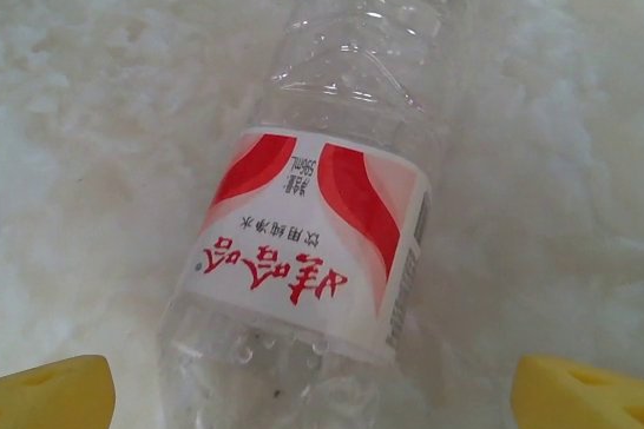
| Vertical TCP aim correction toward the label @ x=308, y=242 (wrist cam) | up |
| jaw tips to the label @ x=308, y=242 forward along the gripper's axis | 1.1in |
